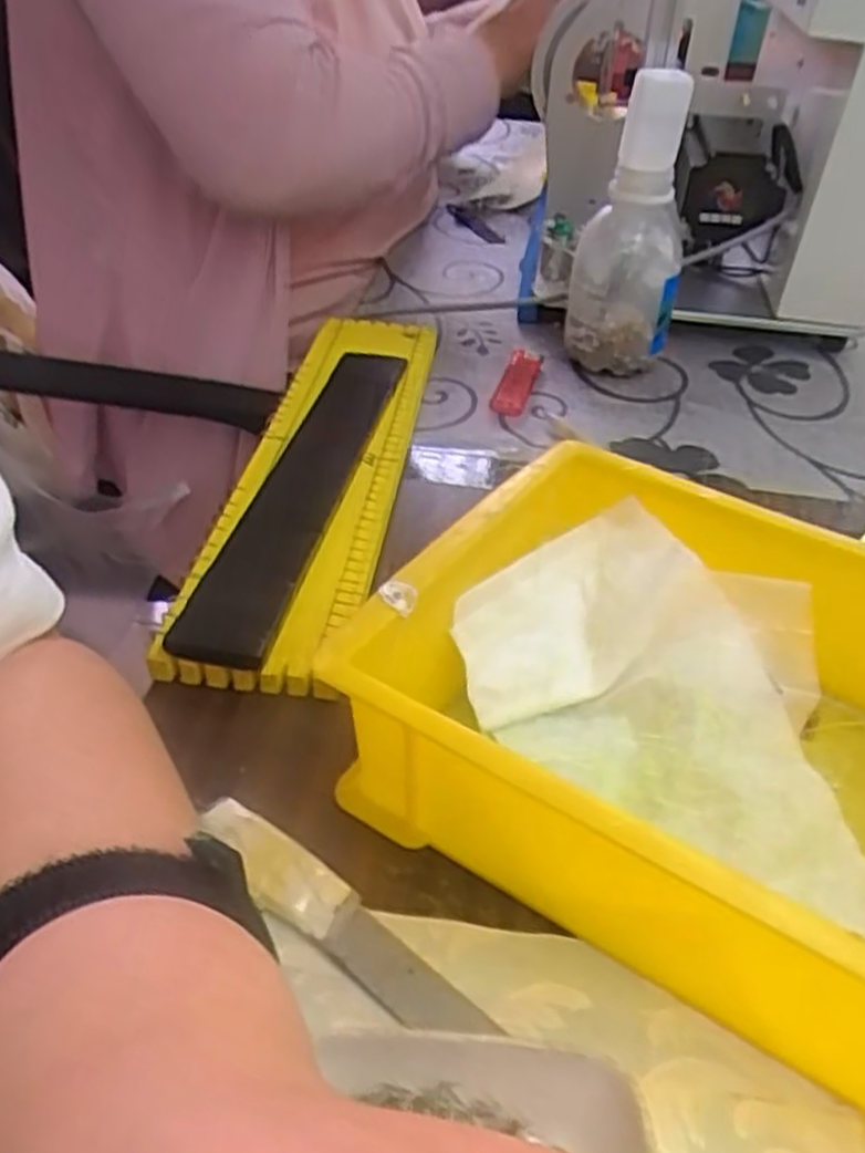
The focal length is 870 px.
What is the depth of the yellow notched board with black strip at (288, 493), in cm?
48.3
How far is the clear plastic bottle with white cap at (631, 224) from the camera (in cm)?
55.5
